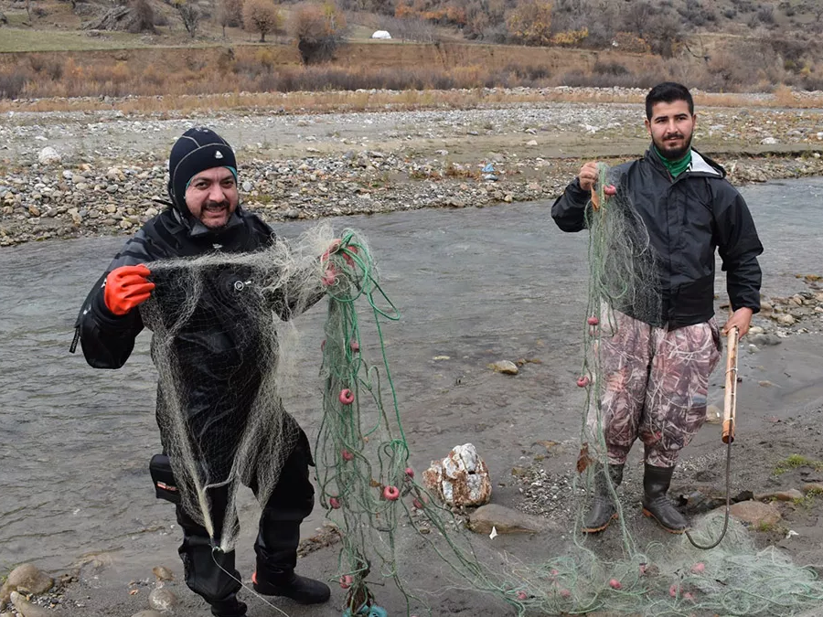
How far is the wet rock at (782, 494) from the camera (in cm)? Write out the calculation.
Opposite edges: (755, 495), (804, 497)
Physical size ≈ 26.7 cm
Apparent size = sqrt((804 - 755)^2 + (497 - 495)^2) = 49 px
Focal length ≈ 810 px
Distance from the camera = focal length * physical size / apparent size = 810 * 26.7 / 49 = 441.4 cm
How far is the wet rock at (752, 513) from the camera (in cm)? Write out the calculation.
Opposite edges: (731, 515), (781, 515)
Physical size ≈ 26.1 cm
Apparent size = 781 - 731 = 50 px
Distance from the camera = focal length * physical size / apparent size = 810 * 26.1 / 50 = 422.8 cm
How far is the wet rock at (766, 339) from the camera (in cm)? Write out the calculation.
Opposite edges: (747, 339), (781, 340)
Physical size ≈ 30.7 cm
Apparent size = sqrt((781 - 747)^2 + (340 - 339)^2) = 34 px
Distance from the camera = focal length * physical size / apparent size = 810 * 30.7 / 34 = 731.4 cm
